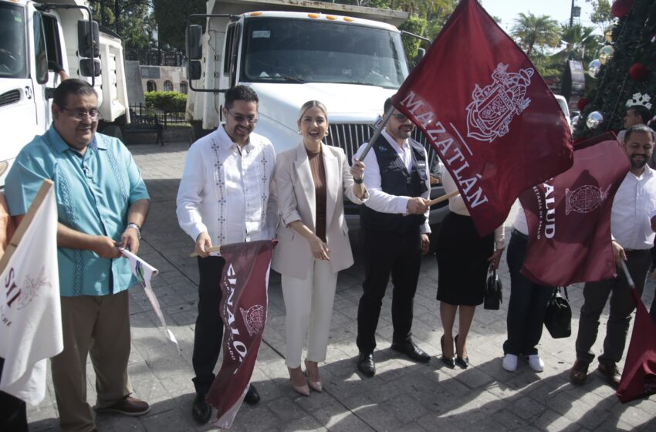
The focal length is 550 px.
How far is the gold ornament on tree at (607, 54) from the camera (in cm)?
765.6
